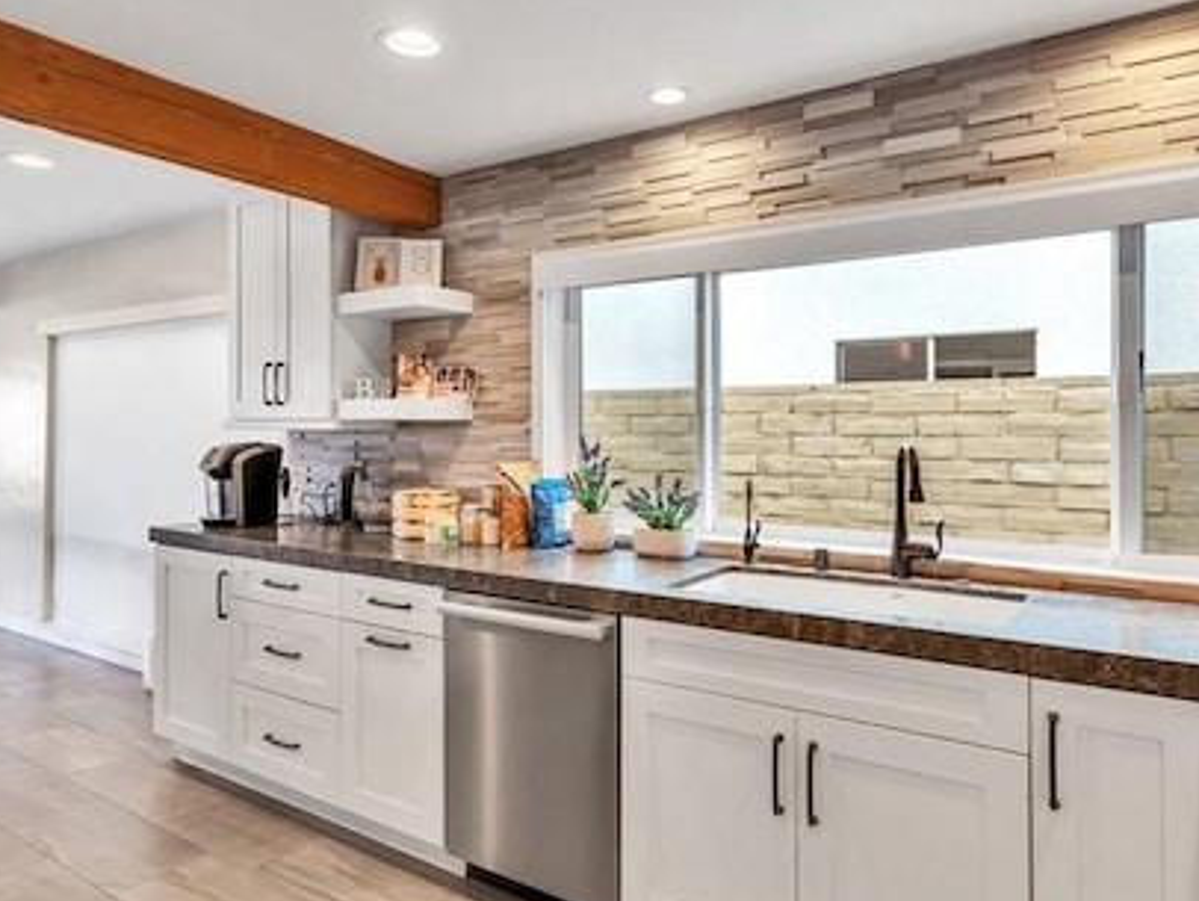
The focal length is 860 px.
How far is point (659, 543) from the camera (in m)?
2.752
